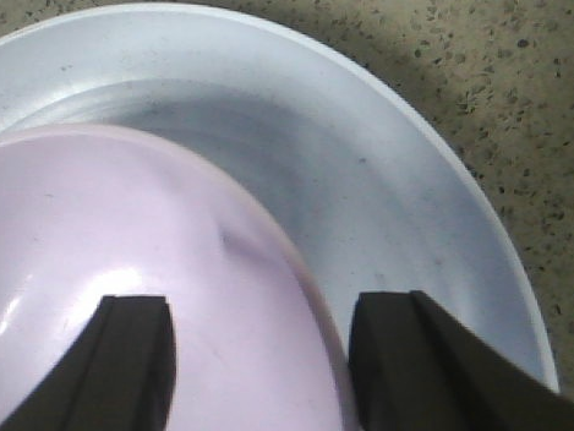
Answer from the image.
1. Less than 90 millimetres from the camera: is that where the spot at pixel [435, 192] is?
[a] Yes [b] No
[b] No
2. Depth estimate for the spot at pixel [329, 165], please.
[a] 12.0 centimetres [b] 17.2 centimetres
[b] 17.2 centimetres
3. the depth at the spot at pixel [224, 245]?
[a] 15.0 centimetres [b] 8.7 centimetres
[a] 15.0 centimetres
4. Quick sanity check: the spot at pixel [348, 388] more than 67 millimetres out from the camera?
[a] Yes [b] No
[a] Yes
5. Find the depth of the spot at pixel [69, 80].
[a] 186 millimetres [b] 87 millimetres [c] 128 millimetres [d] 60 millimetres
[a] 186 millimetres
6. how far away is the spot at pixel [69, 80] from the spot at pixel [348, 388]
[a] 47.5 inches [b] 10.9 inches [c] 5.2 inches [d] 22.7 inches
[c] 5.2 inches
